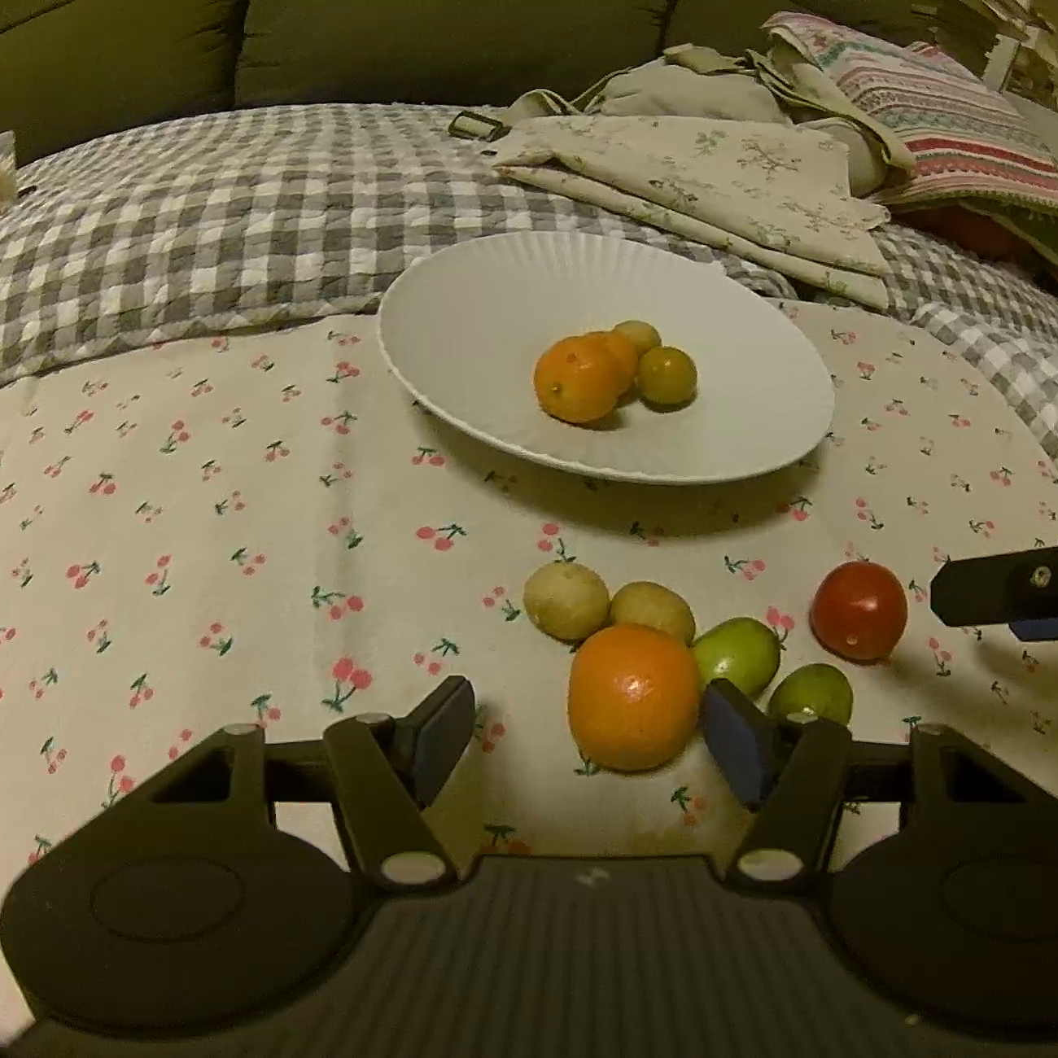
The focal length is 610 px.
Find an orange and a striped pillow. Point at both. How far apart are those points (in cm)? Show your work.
Orange: pixel (632, 688), depth: about 15.4 cm
Striped pillow: pixel (976, 152), depth: about 43.0 cm
Difference across the image: about 58.9 cm
Depth difference = 43.0 - 15.4 = 27.6 cm
Total distance = sqrt(difference across the image^2 + depth difference^2) = sqrt(58.9^2 + 27.6^2) = 65.0 cm
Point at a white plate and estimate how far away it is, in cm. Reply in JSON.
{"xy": [465, 325], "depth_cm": 27.2}
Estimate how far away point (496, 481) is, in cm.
24.0
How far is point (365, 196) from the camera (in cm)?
29.9
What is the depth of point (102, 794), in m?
0.128
